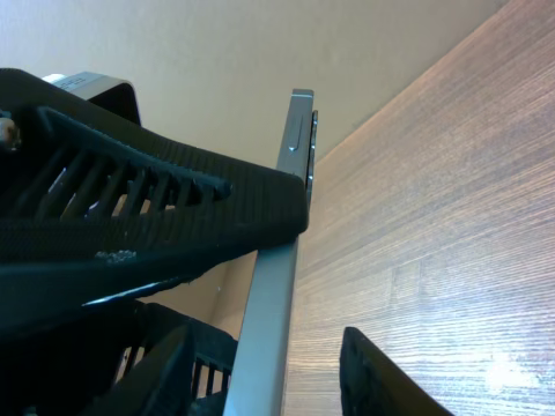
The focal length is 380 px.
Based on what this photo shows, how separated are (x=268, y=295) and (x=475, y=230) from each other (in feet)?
0.967

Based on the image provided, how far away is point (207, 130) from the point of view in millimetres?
710

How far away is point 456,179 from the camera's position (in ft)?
1.177

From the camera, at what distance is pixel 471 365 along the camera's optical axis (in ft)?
0.857

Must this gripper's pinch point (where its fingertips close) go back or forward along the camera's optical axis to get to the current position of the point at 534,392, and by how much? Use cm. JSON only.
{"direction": "forward", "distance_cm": 12.5}

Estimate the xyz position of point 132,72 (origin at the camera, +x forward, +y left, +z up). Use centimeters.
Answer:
(62.6, 24.7, 23.1)

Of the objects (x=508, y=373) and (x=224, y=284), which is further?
(x=224, y=284)

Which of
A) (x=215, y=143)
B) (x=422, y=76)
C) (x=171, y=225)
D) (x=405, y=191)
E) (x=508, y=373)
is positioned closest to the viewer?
(x=171, y=225)

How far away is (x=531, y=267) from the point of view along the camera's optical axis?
25.4 cm

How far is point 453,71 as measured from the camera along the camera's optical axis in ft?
1.451

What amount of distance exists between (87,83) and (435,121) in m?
0.391

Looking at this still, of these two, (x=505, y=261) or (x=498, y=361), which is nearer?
(x=498, y=361)

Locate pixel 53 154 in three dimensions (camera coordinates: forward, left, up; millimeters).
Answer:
(81, 50, 12)

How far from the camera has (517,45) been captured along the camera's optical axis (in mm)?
366

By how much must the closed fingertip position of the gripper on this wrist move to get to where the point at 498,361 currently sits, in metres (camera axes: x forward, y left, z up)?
(0.151, -0.147, -0.065)

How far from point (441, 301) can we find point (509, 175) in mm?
116

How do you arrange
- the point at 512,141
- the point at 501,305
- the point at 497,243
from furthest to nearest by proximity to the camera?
the point at 512,141, the point at 497,243, the point at 501,305

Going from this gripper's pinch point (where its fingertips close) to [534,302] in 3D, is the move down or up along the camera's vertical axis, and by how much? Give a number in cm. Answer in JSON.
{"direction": "down", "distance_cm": 2.6}

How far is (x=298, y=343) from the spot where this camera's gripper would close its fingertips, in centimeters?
41.3

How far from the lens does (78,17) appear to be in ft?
1.827

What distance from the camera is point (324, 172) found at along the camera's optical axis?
0.663m

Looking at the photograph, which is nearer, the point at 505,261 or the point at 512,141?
the point at 505,261

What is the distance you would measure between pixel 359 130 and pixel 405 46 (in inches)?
6.14

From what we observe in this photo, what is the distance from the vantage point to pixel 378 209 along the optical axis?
0.455 m

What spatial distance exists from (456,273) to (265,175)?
0.283 m

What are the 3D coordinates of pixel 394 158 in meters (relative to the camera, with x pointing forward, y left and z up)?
(0.474, -0.147, 0.062)

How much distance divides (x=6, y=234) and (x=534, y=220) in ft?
1.014
